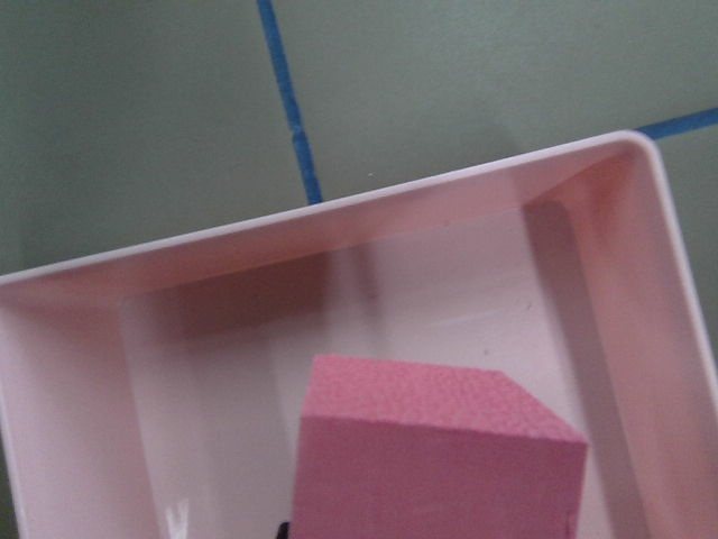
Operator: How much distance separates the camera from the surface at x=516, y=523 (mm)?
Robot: 95 millimeters
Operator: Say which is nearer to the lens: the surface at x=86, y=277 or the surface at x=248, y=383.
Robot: the surface at x=86, y=277
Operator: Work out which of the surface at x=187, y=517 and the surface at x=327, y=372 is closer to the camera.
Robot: the surface at x=327, y=372
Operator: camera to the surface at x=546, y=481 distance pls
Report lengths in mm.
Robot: 94 millimeters
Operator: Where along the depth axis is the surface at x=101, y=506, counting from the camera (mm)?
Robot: 302 millimeters
